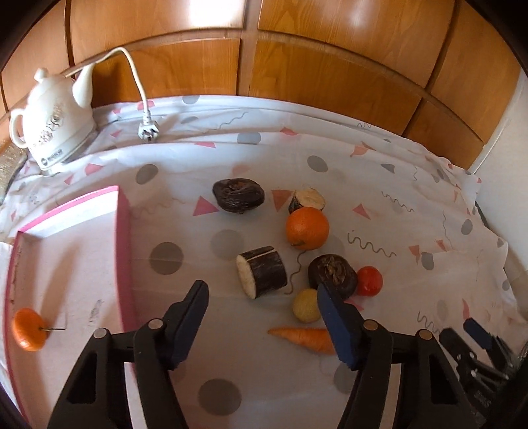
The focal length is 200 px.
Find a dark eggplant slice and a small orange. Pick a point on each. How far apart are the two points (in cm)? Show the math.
Dark eggplant slice: at (334, 268), depth ≈ 15.8 cm
Small orange: at (307, 225), depth ≈ 16.8 cm
Offset across the image ≈ 4.2 cm
Depth offset = 16.8 - 15.8 = 1.0 cm
Total distance = √(offset across the image² + depth offset²) = √(4.2² + 1.0²) = 4.3 cm
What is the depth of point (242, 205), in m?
0.180
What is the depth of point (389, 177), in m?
0.275
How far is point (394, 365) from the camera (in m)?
0.130
